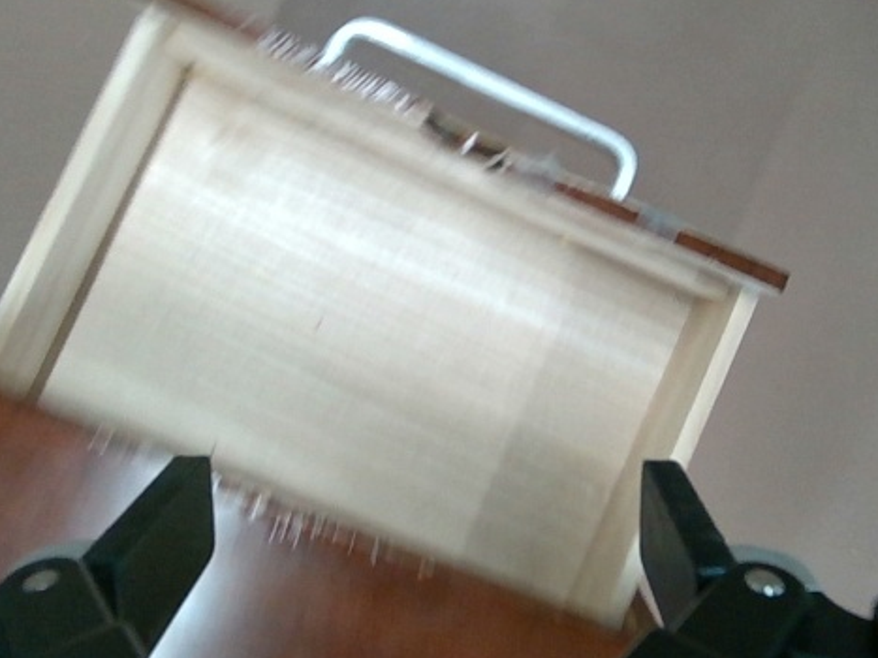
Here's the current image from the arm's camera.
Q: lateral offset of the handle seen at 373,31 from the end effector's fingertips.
Left 3.9 centimetres.
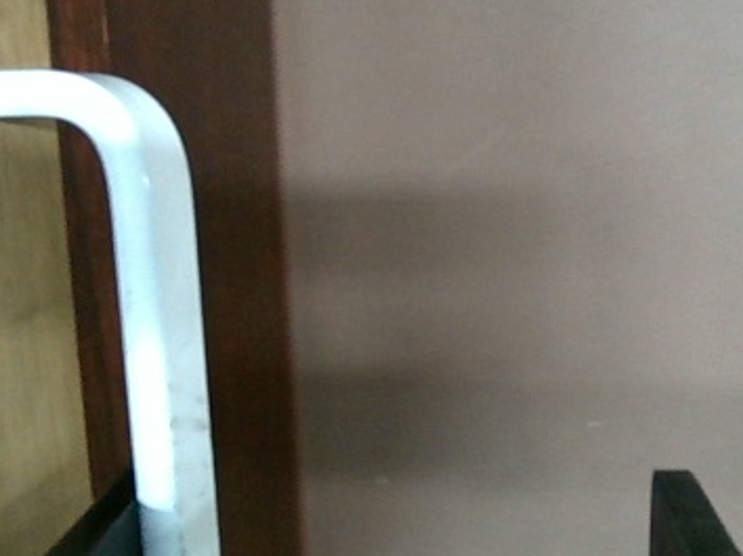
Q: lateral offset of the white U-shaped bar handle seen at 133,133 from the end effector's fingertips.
Left 4.0 centimetres.
